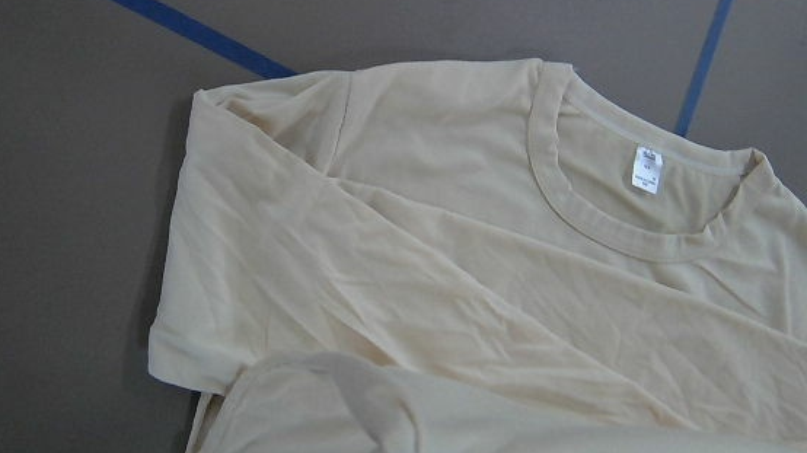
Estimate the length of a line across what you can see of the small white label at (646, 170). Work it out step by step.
True span ~ 2.6 cm
Edge pixels: (643, 190), (651, 150)
Span in the image = sqrt((651 - 643)**2 + (190 - 150)**2) = 41 px
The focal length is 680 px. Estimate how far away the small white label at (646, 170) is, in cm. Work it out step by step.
Distance = focal length * true span / span in the image = 680 * 2.6 / 41 = 43.1 cm
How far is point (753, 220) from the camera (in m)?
0.445
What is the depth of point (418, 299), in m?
0.372
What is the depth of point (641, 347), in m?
0.416
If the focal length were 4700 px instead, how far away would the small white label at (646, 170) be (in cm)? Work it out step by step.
Distance = focal length * true span / span in the image = 4700 * 2.6 / 41 = 298.0 cm
